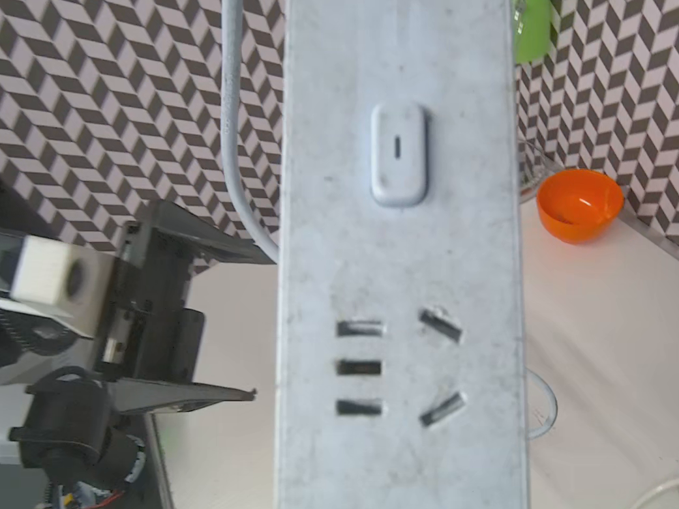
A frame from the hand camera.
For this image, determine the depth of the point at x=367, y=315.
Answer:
7.9 centimeters
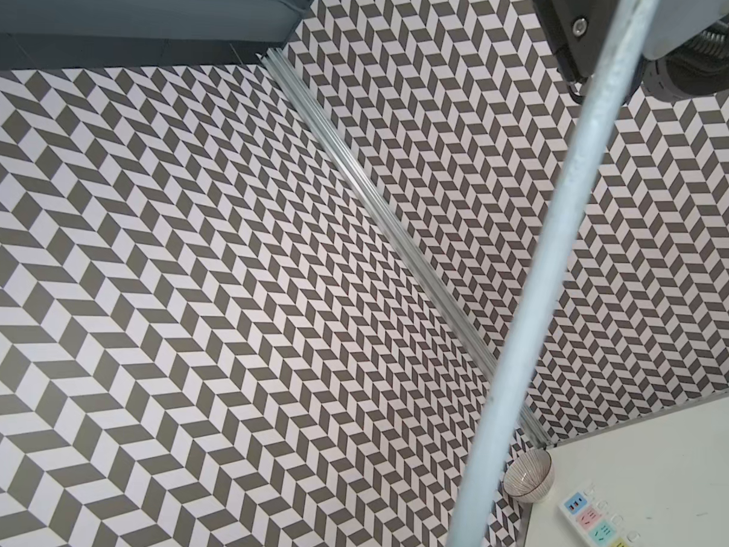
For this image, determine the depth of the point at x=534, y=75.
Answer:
62.7 centimeters
